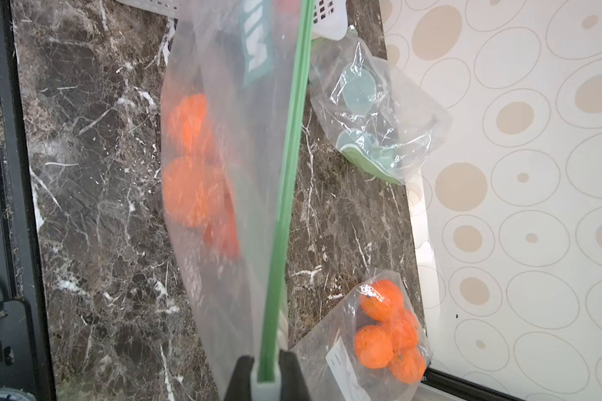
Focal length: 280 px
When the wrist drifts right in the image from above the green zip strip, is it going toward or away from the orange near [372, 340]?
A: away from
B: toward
B
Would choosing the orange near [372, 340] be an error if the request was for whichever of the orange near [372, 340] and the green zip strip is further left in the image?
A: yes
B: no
A
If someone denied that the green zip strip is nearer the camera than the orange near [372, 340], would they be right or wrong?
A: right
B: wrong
B
